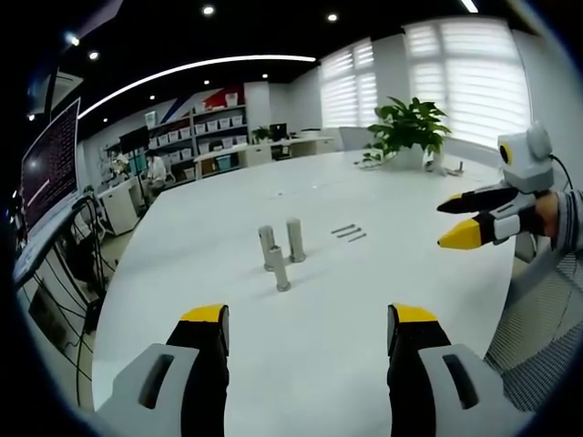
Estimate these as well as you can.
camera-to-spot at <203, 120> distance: 408 centimetres
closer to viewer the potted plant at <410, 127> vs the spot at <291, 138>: the potted plant at <410, 127>
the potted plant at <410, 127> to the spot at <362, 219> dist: 64 centimetres
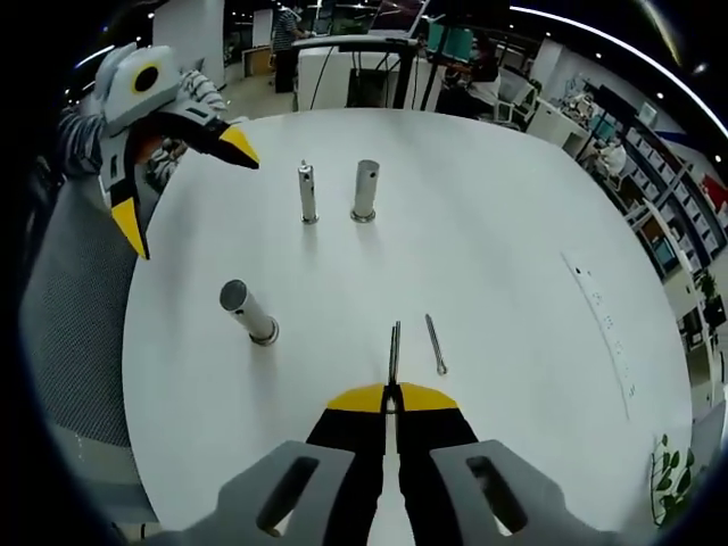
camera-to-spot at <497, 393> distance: 17 centimetres
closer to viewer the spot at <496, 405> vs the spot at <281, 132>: the spot at <496, 405>
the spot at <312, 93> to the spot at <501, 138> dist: 163 centimetres
